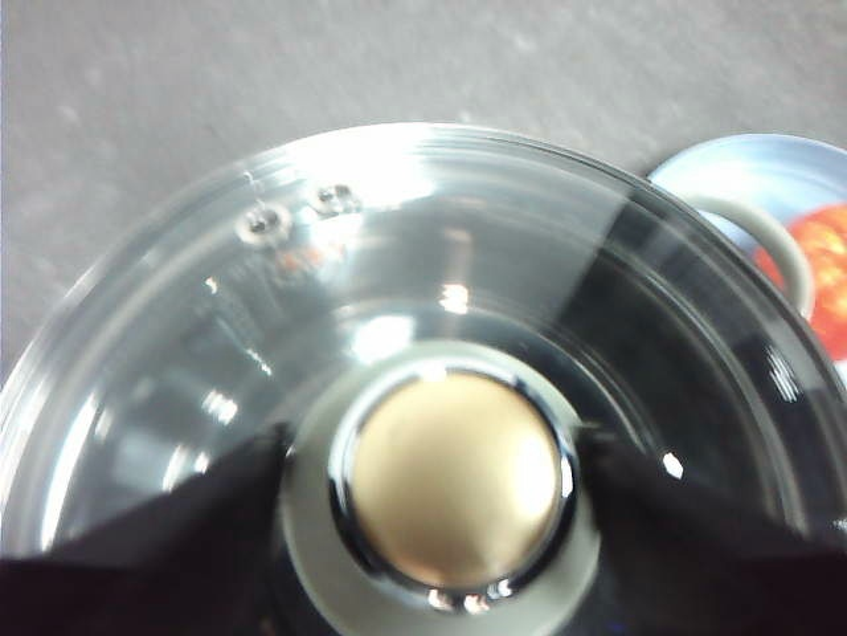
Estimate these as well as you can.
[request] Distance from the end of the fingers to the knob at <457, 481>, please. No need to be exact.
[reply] About 1 in
